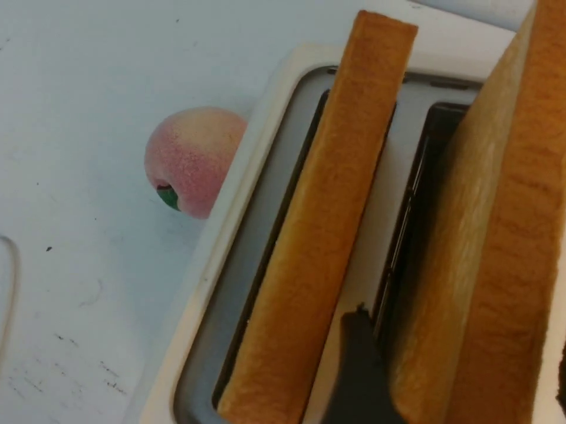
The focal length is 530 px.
At what distance from the camera does the spot at pixel 442,63 appear in cm? Roughly is fine. Number only.

20

At what distance from the camera does the spot at pixel 318,191 appear in cm? Roughly is fine. Number only.

14

At what distance from the camera does the spot at pixel 141,46 appear in cm? Roughly is fine. Number only.

51

At what distance from the camera does the spot at pixel 375,116 appear in cm? Roughly is fine. Number only.

15

At what distance from the camera does the spot at pixel 171,130 appear in cm? Roughly is fine. Number only.

36

At what distance from the camera does the spot at pixel 72,349 appear in cm? Roughly is fine. Number only.

37

